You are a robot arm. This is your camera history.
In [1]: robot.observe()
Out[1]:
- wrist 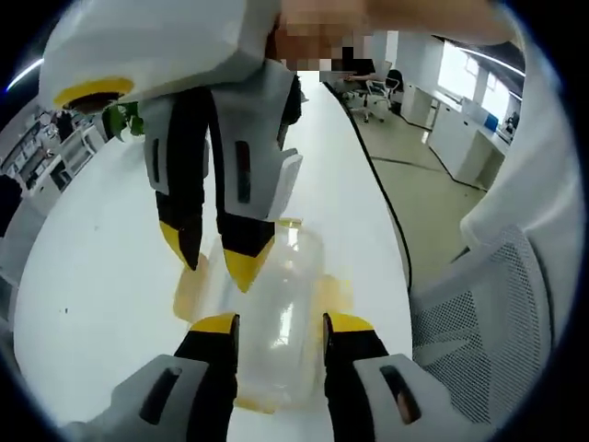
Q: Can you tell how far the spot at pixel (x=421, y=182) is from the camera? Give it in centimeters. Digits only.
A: 161.1
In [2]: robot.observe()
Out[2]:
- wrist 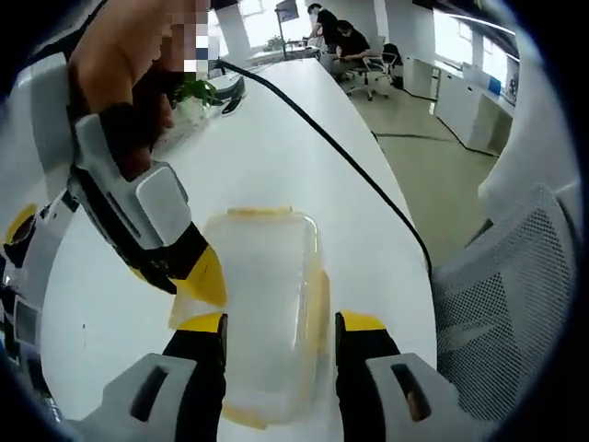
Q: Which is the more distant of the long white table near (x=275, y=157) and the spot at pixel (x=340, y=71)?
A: spot at pixel (x=340, y=71)
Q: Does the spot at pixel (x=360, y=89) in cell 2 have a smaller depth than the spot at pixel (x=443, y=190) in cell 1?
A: nope
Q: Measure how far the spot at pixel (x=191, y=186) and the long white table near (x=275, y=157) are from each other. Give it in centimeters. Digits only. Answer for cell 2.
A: 17.3
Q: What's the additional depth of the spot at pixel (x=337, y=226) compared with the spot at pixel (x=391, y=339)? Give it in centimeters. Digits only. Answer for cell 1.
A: 10.6
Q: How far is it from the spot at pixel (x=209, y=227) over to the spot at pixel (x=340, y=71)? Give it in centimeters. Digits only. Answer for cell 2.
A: 284.6
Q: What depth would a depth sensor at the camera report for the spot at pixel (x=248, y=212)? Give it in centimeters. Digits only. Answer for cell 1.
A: 8.7
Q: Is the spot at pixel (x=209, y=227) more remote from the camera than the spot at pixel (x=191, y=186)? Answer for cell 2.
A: nope
